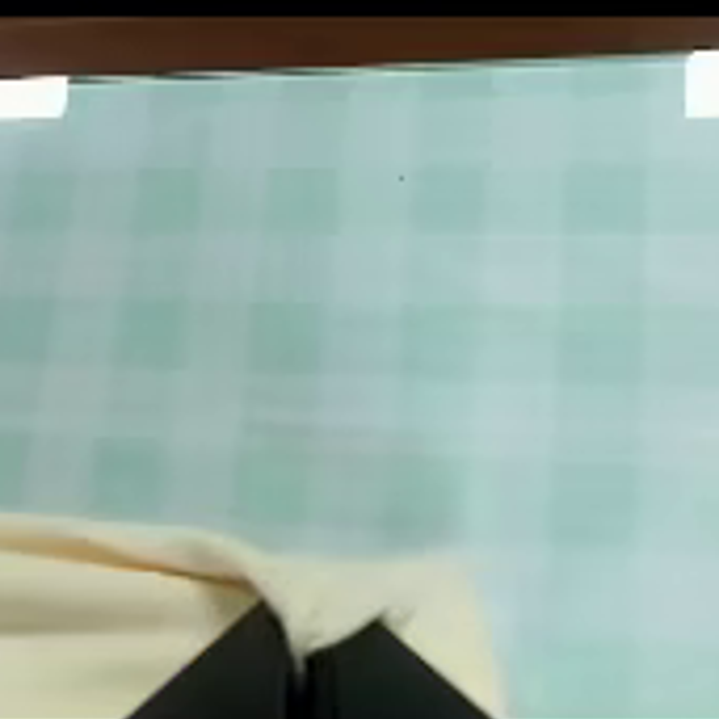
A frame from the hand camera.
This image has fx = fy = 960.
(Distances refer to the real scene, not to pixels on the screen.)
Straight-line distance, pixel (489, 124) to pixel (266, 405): 7 inches.
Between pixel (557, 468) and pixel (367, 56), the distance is 10 inches.
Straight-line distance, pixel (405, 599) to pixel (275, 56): 12 inches.
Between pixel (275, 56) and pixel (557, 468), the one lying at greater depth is pixel (275, 56).
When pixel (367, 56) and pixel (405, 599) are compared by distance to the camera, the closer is pixel (405, 599).
